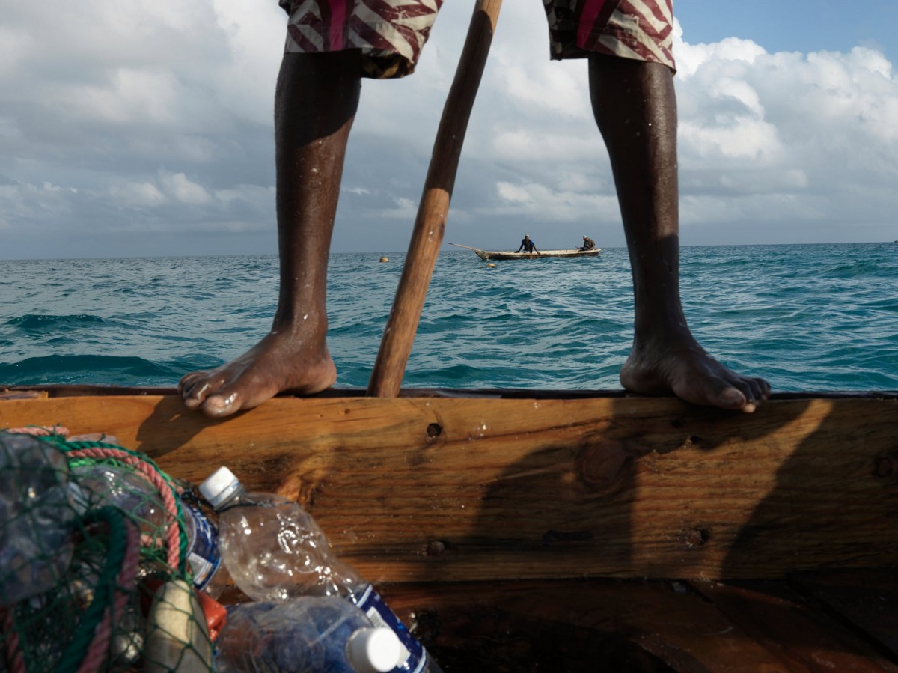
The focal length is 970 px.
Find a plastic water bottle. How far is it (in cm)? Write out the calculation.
Pixel: (153, 515)
Opposite edges: (75, 463), (226, 573)
Apparent size = √((226 − 75)² + (573 − 463)²) = 187 px
Real size ≈ 23.9 cm
Distance from the camera = focal length × real size ÷ apparent size = 970 × 23.9 ÷ 187 = 124.0 cm
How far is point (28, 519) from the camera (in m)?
1.067
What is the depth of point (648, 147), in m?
1.828
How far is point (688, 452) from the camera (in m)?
1.594
